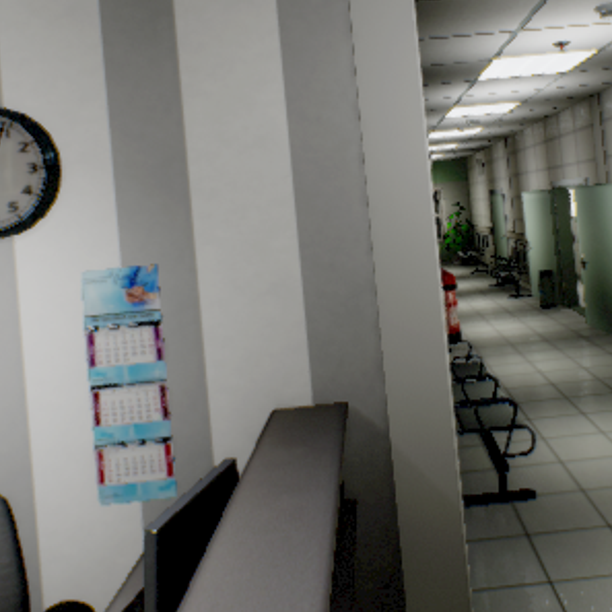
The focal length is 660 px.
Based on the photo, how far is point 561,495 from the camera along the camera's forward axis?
4556 millimetres

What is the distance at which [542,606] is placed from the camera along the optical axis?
347 centimetres

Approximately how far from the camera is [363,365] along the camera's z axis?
10.1ft

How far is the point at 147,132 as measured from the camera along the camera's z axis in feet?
9.84

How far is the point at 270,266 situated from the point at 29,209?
1.08 metres

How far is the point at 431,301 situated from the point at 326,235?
0.56 meters

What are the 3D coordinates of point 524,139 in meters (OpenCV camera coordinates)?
(4.39, -3.35, 12.46)

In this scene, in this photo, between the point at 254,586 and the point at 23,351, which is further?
the point at 23,351

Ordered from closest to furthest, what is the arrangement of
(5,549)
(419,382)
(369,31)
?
(5,549) < (369,31) < (419,382)

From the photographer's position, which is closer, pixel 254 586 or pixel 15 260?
pixel 254 586

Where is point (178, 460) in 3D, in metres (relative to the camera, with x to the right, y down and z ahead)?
(-0.55, 0.66, 3.21)

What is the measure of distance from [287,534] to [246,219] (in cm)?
150

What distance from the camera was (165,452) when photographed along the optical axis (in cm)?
319

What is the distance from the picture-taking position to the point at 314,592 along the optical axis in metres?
1.63

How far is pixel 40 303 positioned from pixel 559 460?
12.7ft

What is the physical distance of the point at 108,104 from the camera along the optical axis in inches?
118

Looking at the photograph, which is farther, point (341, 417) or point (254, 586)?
point (341, 417)

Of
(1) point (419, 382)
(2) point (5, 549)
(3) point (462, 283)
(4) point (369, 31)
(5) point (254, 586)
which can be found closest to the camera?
(5) point (254, 586)

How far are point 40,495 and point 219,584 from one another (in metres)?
1.84

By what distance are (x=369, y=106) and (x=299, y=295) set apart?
91 centimetres

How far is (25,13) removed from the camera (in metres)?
2.97

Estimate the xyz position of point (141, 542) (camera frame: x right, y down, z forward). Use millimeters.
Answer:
(-705, 1013, 3281)

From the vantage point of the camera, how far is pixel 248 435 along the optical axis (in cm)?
316
